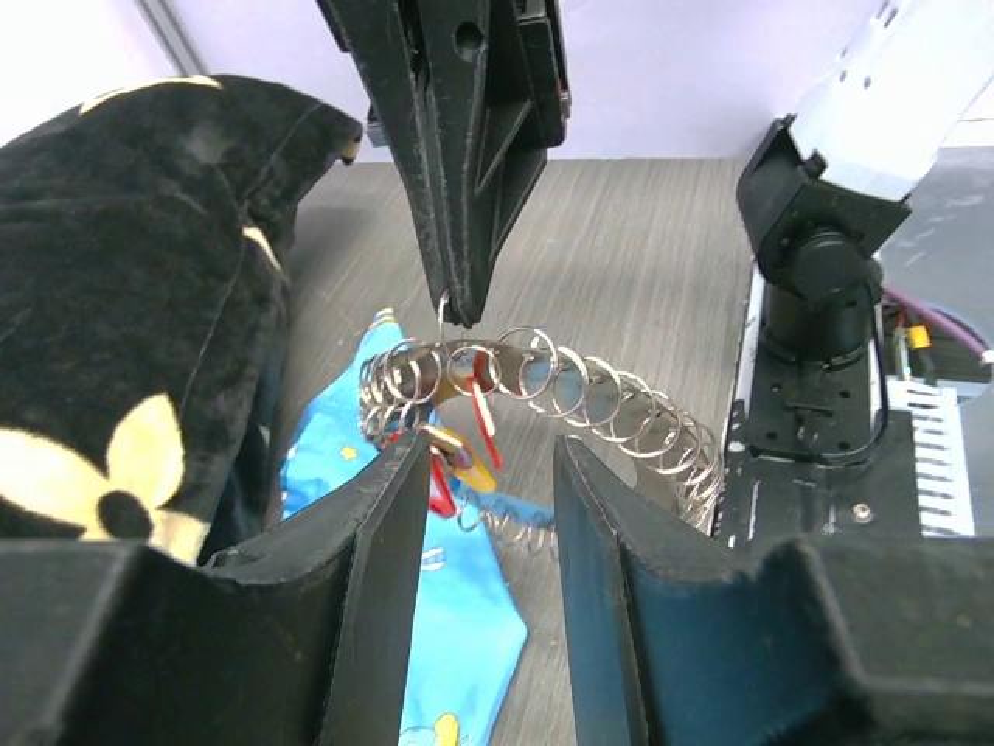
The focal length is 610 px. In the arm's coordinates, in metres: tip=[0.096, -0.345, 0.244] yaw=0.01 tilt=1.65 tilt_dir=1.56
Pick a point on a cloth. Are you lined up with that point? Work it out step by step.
Cloth: at (468, 637)
Where the gripper would land if it went straight down: (593, 713)
Gap right in the image ≈ -0.062 m
Gap up in the image ≈ 0.037 m
Image right, in the arm's axes = (cos(yaw), sin(yaw)) = (cos(0.01), sin(0.01)) = (1.000, 0.010)
Image up, in the arm's axes = (-sin(yaw), cos(yaw)) = (-0.010, 1.000)
Move = gap right × image right + gap up × image up = -0.062 × (1.000, 0.010) + 0.037 × (-0.010, 1.000) = (-0.062, 0.036) m
Target = tip + move = (0.096, -0.345) + (-0.062, 0.036) = (0.034, -0.309) m
Distance to move = √((-0.062)² + 0.036²) = 0.072 m
Lined up (within 0.02 m)? 0.072 ≥ 0.02, so no
